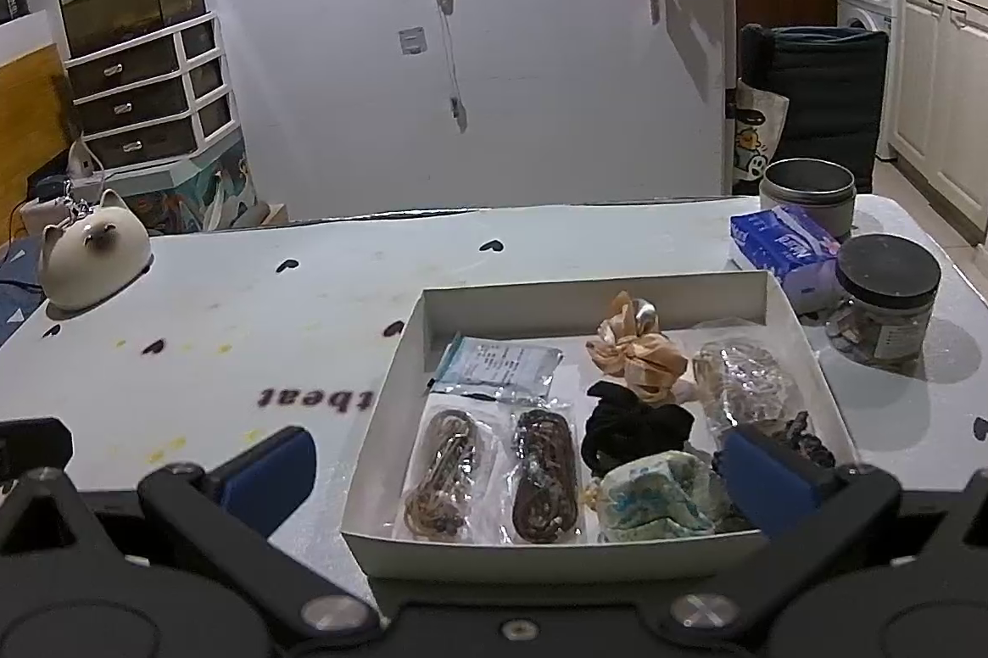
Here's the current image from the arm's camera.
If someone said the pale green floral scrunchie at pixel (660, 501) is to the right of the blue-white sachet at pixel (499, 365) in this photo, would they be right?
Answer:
Yes.
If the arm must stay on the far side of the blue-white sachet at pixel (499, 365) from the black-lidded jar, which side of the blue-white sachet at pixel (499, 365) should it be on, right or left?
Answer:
Left.
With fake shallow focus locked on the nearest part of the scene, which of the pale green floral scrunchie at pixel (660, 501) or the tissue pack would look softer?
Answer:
The tissue pack.
